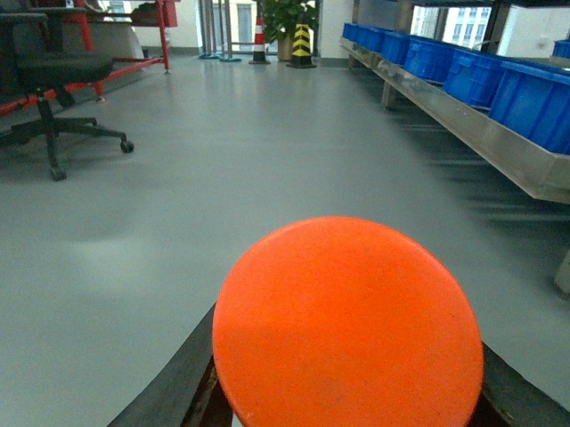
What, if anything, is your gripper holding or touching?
My gripper is holding a round, smooth orange object.
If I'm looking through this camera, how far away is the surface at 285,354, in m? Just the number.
0.06
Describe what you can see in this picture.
A round orange object is held close to the camera above a shiny grey floor, with a black office chair on the left, a row of blue bins on the right, and striped cones and a potted plant in the background.
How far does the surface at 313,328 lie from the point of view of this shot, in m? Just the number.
0.06
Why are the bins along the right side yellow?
The bins along the right side are blue, not yellow.
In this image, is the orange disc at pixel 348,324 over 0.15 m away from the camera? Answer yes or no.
No
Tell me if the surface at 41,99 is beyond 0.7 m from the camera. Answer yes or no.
Yes
